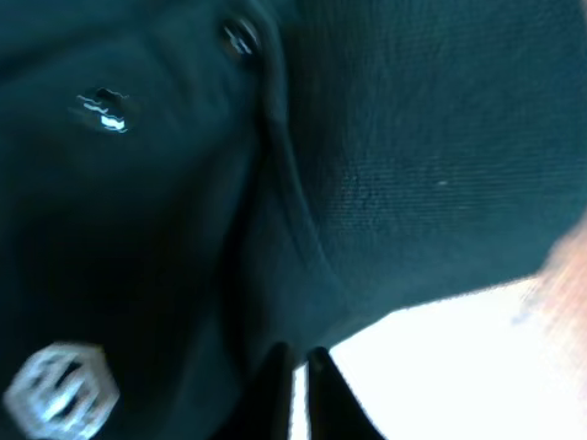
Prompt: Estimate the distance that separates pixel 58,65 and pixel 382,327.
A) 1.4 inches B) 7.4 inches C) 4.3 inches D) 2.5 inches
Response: B

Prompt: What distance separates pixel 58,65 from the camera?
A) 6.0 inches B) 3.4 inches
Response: A

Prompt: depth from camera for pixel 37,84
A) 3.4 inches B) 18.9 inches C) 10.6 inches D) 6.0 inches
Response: D

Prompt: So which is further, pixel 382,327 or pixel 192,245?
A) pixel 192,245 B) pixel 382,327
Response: B

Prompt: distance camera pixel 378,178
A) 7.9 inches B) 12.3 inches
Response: A

